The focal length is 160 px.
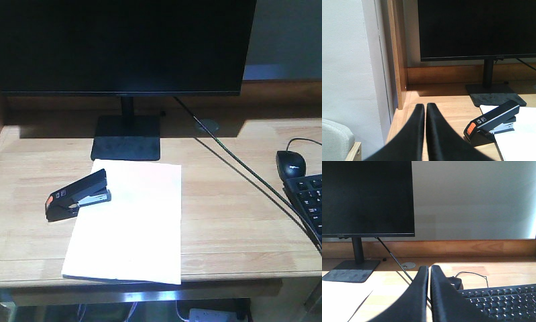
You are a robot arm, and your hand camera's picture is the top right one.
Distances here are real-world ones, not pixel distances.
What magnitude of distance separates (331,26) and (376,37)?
5.48 inches

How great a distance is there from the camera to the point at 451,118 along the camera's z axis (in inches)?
20.46

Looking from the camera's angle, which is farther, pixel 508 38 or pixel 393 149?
pixel 508 38

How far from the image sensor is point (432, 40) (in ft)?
1.806

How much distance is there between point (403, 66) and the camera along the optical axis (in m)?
0.629

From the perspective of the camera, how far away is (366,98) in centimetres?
56.0

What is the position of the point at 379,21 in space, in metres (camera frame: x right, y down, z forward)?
(-0.164, -0.200, 0.605)

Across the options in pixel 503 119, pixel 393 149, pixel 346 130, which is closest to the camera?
pixel 393 149

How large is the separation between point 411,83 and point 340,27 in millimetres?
396

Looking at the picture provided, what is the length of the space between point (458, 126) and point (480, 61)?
39.3 cm

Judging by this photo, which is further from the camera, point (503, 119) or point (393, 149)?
point (503, 119)

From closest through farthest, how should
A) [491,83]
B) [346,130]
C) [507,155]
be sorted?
[507,155] < [346,130] < [491,83]

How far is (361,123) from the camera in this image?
595 millimetres

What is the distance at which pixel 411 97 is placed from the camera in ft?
2.167

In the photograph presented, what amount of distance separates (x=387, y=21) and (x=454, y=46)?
29.8cm

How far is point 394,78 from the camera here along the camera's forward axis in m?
0.569

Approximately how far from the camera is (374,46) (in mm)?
551

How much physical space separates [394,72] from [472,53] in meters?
0.272

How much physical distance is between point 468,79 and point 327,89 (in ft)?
1.874

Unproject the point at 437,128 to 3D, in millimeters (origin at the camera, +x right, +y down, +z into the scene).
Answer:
(7, 27, 83)

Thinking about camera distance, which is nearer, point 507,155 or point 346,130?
point 507,155

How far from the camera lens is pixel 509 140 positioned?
40.5cm

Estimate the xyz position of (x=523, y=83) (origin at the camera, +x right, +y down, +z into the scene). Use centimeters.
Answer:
(44.5, 3.5, 73.5)
